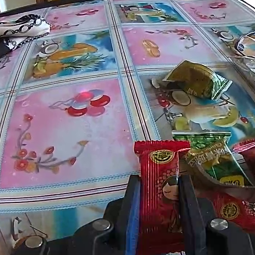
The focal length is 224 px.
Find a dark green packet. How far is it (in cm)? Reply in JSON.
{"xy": [194, 82], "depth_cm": 24.2}
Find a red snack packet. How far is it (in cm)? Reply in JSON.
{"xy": [161, 180], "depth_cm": 11.4}
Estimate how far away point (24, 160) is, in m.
0.173
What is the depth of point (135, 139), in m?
0.201
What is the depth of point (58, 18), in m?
0.390
